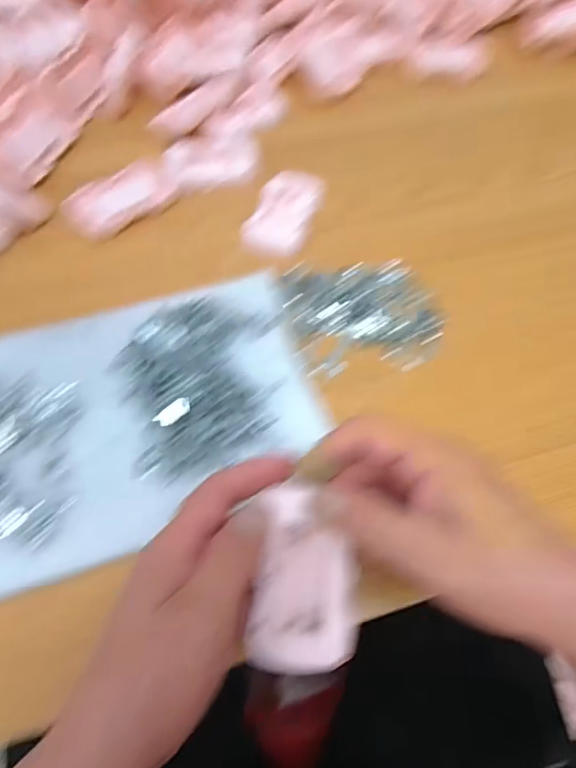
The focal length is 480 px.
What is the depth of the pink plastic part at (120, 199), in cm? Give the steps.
Endpoints: (70, 224), (169, 175)
Physical span ≈ 10.0 cm
Span in pixels = sqrt((169 - 70)^2 + (224 - 175)^2) = 110 px
Distance from the camera = focal length * physical span / span in pixels = 480 * 10.0 / 110 = 43.6 cm
